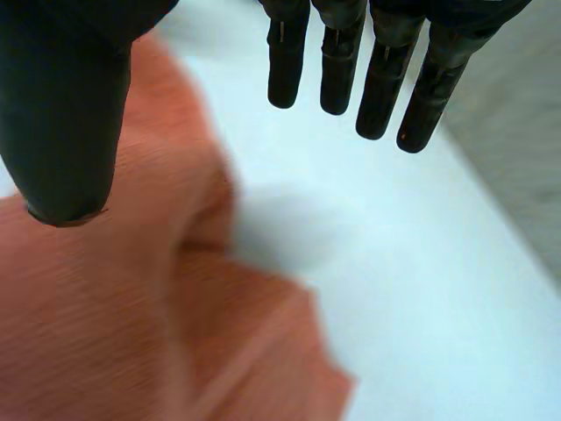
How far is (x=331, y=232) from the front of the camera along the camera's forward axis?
330 millimetres

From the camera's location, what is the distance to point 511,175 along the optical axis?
23.09 inches

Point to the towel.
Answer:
(115, 307)

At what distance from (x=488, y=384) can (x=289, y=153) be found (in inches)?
11.80

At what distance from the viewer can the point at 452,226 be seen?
18.36 inches

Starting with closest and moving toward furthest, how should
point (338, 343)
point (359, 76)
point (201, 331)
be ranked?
1. point (201, 331)
2. point (338, 343)
3. point (359, 76)

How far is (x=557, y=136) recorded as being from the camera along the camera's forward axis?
1.750 ft

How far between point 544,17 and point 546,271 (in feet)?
1.312

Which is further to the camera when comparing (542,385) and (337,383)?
(542,385)

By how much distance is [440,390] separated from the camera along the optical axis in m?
0.297

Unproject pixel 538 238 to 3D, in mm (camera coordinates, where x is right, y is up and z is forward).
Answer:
(436, -51, 570)

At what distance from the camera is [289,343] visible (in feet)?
0.786

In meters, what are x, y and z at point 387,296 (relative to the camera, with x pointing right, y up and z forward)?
(0.103, -0.083, 0.324)

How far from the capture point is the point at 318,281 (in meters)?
0.290

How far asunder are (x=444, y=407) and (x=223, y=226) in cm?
24.0

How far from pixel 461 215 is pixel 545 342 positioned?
189mm

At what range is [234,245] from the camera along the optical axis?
0.267 metres

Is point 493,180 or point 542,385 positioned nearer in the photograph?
point 542,385
